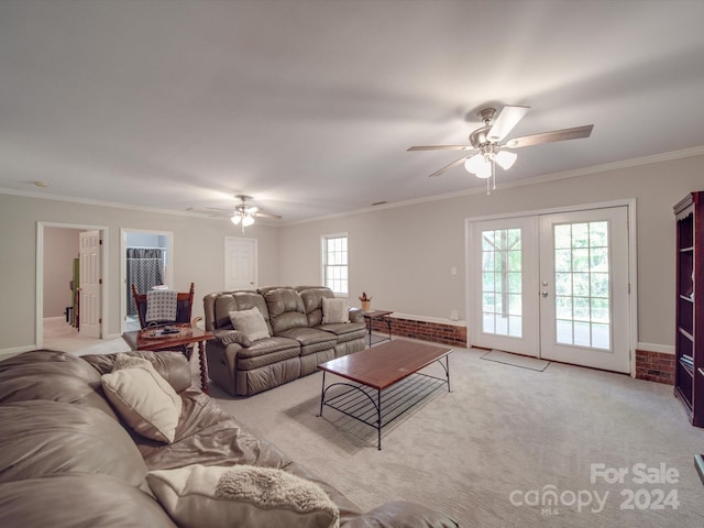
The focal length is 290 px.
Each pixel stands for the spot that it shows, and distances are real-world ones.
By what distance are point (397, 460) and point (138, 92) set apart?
10.1 ft

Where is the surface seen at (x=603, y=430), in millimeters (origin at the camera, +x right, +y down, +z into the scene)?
(1983, 1315, 2326)

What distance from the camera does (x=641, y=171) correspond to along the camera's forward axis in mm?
3303

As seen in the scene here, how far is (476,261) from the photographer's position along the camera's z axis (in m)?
4.56

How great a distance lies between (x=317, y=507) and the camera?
72 centimetres

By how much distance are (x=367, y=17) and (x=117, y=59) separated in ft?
4.75

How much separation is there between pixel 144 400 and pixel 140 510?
1139mm

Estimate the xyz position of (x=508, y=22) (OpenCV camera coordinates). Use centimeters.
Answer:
(78, -120, 146)

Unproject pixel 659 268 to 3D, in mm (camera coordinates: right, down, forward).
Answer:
(3347, 54, 3209)

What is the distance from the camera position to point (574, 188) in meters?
3.71

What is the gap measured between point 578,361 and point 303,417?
3460 mm

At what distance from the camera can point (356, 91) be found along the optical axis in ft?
6.61

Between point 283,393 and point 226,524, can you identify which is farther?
point 283,393

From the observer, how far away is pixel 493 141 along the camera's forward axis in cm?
227

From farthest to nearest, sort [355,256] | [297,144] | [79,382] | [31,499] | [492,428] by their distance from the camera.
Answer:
[355,256], [297,144], [492,428], [79,382], [31,499]

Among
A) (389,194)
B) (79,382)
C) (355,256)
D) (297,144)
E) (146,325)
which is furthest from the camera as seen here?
(355,256)

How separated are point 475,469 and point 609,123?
2.92 m

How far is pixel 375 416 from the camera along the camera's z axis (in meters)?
2.57

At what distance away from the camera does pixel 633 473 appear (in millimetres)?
1872

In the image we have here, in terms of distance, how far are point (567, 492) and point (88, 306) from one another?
7225 millimetres

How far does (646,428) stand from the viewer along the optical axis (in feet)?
7.66

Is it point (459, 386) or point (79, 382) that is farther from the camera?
point (459, 386)
